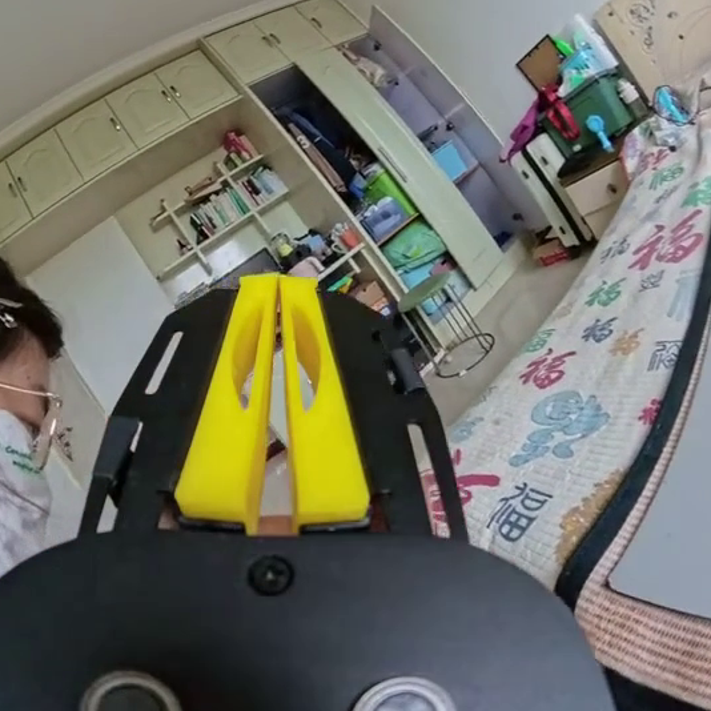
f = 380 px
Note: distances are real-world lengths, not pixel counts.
(1) Measure the point at (248, 257) to the point at (40, 268), straight line. Round it.
Solution: ~2.6 meters
(2) Along the viewing direction, how far away is the point at (559, 277)? Round it.
Solution: ~3.4 meters
(3) Looking at this photo, what's the depth of the point at (248, 257)? Round it.
Solution: ~4.0 meters
